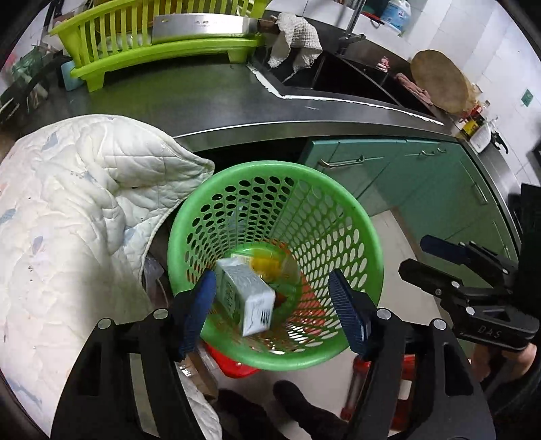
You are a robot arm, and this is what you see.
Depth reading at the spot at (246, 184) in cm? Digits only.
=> 30.9
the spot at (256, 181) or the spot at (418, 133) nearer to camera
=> spot at (256, 181)
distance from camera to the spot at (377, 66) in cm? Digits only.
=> 69.5
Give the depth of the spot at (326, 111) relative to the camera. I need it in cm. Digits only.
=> 30.4
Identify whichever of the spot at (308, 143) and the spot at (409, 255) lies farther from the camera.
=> spot at (409, 255)
